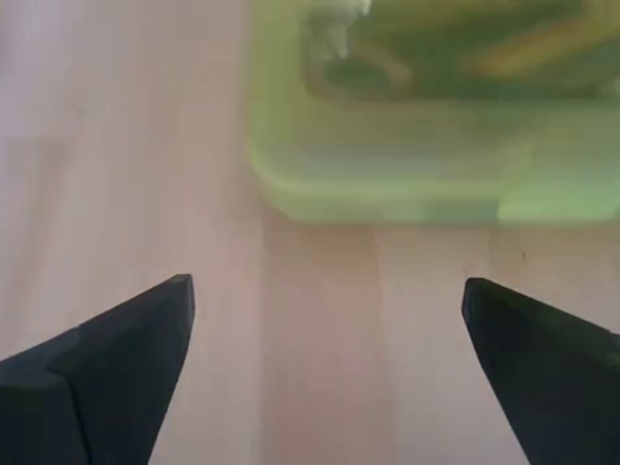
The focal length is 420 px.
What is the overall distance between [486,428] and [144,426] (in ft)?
0.370

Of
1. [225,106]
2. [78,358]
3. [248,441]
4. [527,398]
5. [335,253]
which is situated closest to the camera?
[78,358]

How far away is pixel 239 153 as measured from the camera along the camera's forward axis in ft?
0.601

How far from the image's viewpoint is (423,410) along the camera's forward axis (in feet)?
0.469

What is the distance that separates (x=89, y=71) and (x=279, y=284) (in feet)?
0.474

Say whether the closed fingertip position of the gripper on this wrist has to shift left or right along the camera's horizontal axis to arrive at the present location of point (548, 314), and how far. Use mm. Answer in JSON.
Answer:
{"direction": "right", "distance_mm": 42}

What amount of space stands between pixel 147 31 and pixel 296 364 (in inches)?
7.14

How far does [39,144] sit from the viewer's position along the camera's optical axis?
18.3 centimetres

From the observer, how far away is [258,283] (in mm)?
160

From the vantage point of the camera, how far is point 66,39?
209 millimetres

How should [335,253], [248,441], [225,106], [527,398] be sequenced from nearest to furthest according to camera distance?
[527,398] < [248,441] < [335,253] < [225,106]

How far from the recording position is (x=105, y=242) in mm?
165

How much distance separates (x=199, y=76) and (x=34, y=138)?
0.081 meters

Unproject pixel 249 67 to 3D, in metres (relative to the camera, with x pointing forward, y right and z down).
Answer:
(0.202, -0.029, -0.080)

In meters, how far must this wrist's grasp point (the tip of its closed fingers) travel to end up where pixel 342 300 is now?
0.049

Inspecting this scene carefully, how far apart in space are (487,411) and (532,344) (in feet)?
0.240

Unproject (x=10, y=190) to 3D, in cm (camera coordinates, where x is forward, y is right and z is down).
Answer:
(17.3, -12.8, -1.8)

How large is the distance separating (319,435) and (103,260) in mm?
104

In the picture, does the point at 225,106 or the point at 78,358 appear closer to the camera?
the point at 78,358

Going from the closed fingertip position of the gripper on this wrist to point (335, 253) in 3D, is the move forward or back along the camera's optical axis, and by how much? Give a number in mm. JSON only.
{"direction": "forward", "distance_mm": 56}

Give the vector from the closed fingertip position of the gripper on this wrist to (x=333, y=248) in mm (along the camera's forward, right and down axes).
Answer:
(57, 4, -12)

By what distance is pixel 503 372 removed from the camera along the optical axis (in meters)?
0.093

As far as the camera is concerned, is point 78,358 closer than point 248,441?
Yes

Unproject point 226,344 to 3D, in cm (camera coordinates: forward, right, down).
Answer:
(15.0, -3.0, 4.0)

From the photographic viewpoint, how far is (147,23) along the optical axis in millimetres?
214

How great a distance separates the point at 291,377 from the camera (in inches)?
5.75

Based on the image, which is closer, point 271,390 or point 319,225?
point 271,390
